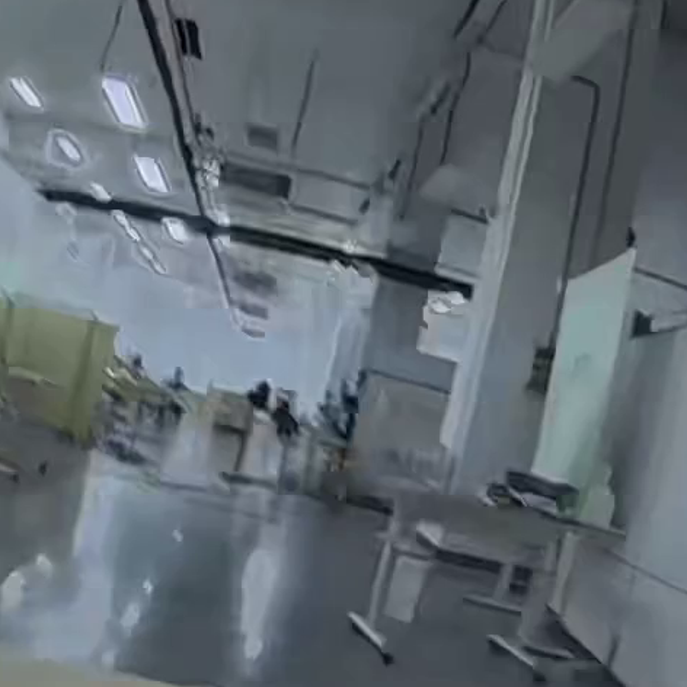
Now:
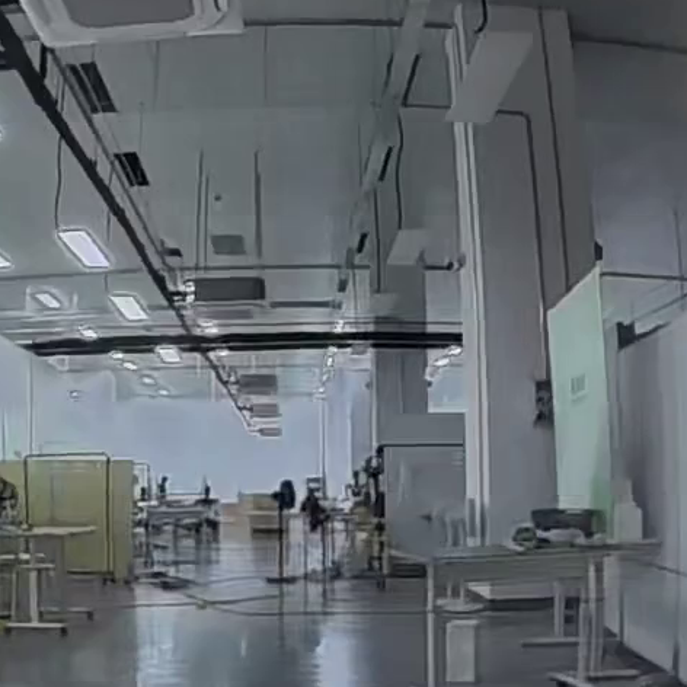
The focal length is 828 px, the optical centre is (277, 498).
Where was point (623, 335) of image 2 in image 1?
[638, 326]
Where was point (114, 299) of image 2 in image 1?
[137, 162]
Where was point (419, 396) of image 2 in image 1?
[412, 334]
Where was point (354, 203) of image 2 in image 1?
[400, 128]
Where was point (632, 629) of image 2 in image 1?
[574, 612]
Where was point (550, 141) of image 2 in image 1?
[613, 120]
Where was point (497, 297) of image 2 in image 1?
[520, 256]
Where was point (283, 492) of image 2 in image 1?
[256, 394]
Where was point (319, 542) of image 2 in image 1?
[280, 451]
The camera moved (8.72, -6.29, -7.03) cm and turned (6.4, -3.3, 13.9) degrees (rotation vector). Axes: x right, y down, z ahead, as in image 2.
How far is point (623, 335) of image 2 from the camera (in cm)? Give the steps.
Same point in image 1: (638, 326)
Lens distortion: too large to triangulate
Estimated depth ≈ 459.0 cm
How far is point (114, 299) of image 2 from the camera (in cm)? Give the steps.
Same point in image 1: (137, 162)
Lens distortion: too large to triangulate
Estimated depth ≈ 823.3 cm
